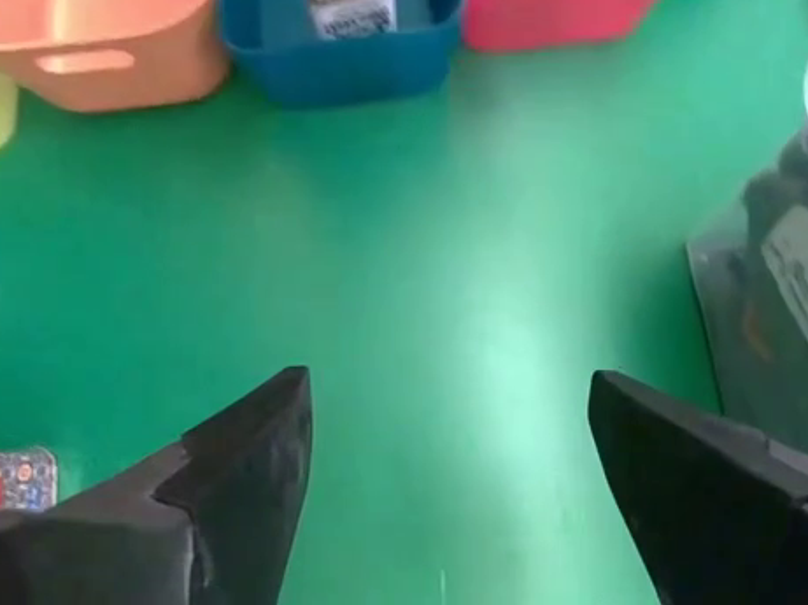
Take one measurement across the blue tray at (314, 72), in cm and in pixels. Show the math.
Real size ≈ 12.3 cm
Edge pixels: (225, 41), (458, 41)
Apparent size = 458 − 225 = 233 px
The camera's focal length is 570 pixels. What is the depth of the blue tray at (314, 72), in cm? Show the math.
Distance from the camera = focal length × real size ÷ apparent size = 570 × 12.3 ÷ 233 = 30.1 cm
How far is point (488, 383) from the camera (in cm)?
30.9
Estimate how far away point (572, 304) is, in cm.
31.8
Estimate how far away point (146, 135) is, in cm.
34.9
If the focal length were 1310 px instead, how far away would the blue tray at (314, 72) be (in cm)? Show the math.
Distance from the camera = focal length × real size ÷ apparent size = 1310 × 12.3 ÷ 233 = 69.2 cm
